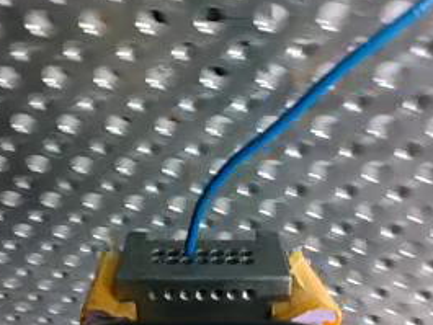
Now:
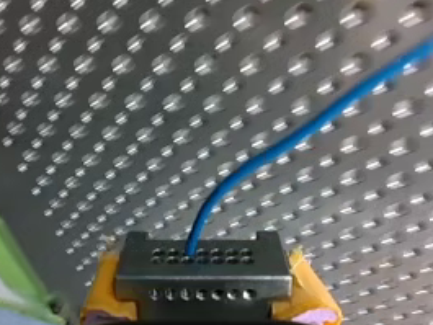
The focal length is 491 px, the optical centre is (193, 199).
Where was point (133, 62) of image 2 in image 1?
out of view
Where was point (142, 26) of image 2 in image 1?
out of view
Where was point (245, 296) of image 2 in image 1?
moved
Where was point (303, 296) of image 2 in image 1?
on the gripper
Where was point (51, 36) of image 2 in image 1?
out of view
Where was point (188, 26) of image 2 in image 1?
out of view
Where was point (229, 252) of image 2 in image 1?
on the gripper
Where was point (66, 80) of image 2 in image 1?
out of view
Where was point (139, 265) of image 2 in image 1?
on the gripper
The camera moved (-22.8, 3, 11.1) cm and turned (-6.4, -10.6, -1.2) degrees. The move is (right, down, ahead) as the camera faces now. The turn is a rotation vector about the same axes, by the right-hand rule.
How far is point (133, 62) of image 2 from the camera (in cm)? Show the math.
In image 1: out of view, so can't triangulate
Estimated depth ~ 22.2 cm
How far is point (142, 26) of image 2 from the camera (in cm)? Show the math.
In image 1: out of view, so can't triangulate
Estimated depth ~ 20.7 cm
